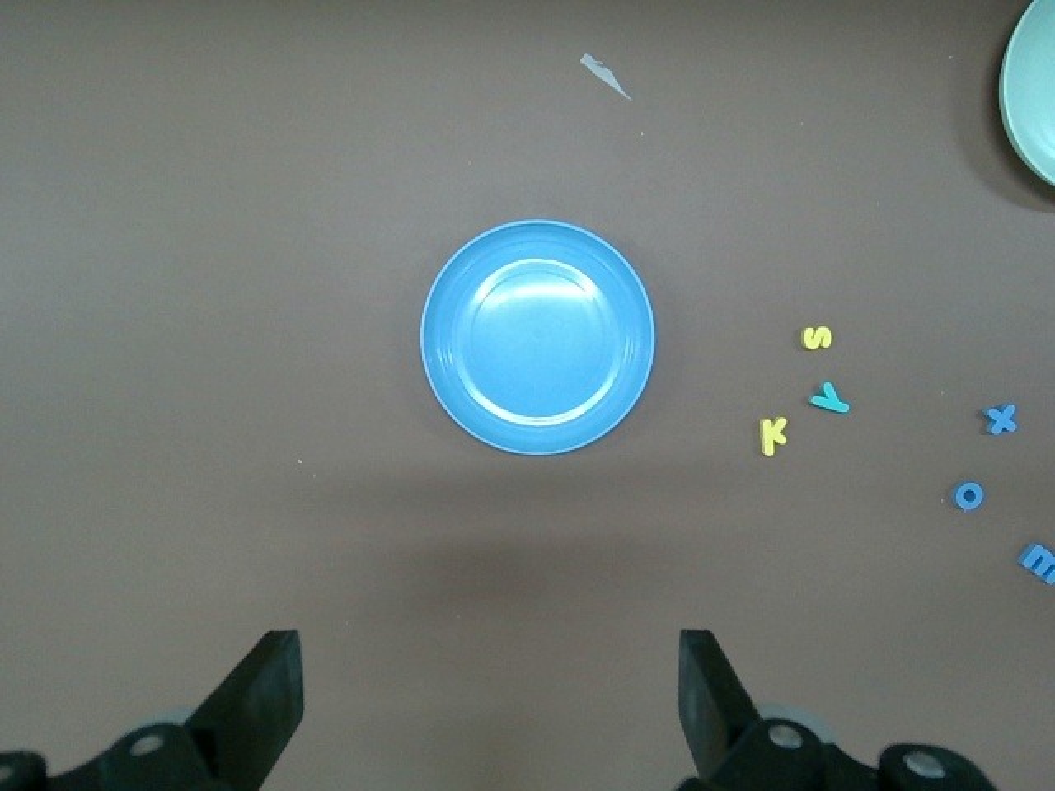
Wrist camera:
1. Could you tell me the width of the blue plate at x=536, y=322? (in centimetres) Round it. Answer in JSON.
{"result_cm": 20}
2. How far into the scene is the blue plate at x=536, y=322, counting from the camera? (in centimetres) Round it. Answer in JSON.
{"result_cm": 56}
